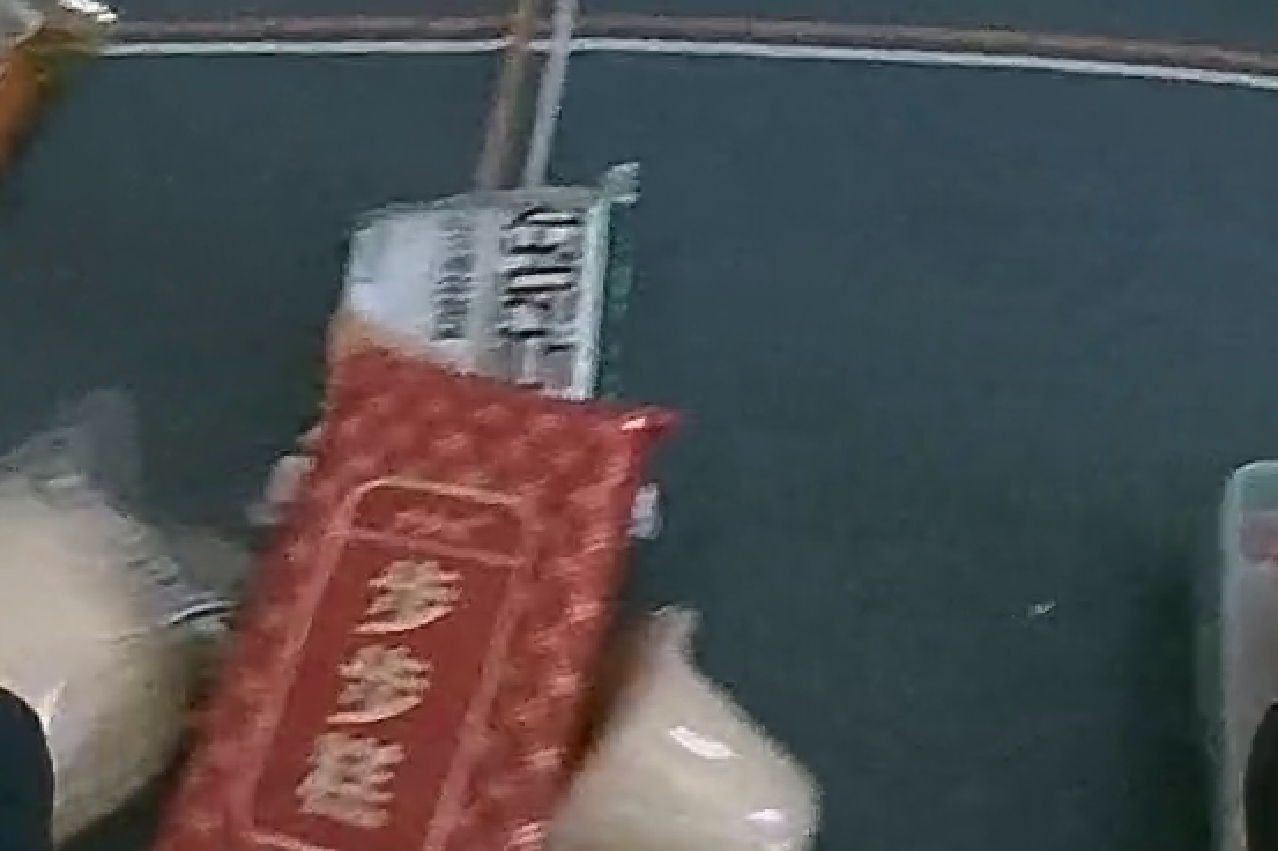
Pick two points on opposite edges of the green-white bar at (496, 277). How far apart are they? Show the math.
Real span ≈ 4.9 cm
Endpoints: (347, 256), (605, 293)
Span in the image = sqrt((605 - 347)^2 + (293 - 256)^2) = 261 px
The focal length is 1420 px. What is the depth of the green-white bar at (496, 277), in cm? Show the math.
Depth = focal length * real span / span in the image = 1420 * 4.9 / 261 = 26.7 cm
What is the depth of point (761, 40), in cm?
32.1
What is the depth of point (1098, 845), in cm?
21.2
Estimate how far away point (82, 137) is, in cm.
31.6
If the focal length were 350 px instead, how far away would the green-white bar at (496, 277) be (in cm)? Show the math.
Depth = focal length * real span / span in the image = 350 * 4.9 / 261 = 6.6 cm
